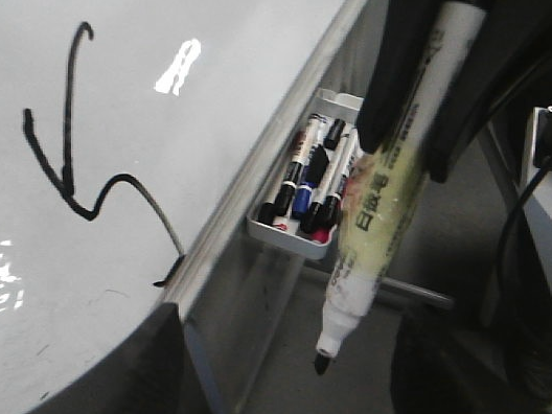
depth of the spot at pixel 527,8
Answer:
about 13.4 cm
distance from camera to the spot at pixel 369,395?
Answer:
about 108.2 cm
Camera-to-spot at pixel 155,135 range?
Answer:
about 29.2 cm
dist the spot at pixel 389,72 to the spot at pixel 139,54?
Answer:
about 19.0 cm
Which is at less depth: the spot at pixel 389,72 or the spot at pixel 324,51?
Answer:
the spot at pixel 389,72
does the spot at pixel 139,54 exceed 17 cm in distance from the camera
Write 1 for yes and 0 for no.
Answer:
1
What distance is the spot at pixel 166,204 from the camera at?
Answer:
about 28.7 cm
